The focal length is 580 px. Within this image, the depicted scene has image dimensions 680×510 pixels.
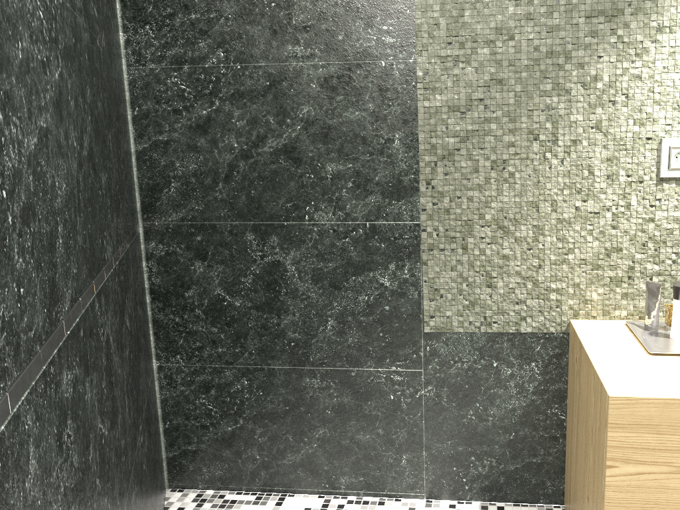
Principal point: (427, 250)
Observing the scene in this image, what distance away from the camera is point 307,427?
7.30 ft

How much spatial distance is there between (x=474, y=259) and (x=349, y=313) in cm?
50

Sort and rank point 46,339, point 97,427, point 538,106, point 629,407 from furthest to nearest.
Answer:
1. point 538,106
2. point 629,407
3. point 97,427
4. point 46,339

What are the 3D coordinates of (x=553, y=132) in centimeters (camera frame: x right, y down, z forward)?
(42, -40, 195)

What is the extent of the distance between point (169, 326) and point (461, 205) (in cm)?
120

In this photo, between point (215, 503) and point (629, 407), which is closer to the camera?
point (629, 407)

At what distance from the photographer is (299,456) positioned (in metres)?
2.25

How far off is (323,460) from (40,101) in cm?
172

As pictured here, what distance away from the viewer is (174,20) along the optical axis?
200 centimetres

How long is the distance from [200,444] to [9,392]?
1.79 metres

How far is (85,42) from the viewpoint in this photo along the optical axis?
4.33 ft

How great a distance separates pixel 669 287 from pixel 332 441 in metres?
1.36

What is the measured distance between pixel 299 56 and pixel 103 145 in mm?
756

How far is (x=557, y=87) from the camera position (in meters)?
1.92

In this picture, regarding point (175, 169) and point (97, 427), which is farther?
point (175, 169)

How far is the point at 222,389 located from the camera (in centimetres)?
223

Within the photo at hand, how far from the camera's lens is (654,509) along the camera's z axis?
1470 mm

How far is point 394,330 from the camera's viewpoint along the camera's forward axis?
2125 mm

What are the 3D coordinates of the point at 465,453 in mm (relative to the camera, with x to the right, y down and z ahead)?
(145, 762, 2184)

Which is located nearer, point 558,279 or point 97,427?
point 97,427

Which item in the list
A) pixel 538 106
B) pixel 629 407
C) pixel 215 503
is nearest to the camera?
pixel 629 407

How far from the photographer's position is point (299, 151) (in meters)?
2.04

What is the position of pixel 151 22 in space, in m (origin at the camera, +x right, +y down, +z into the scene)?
(-0.95, -0.79, 2.01)
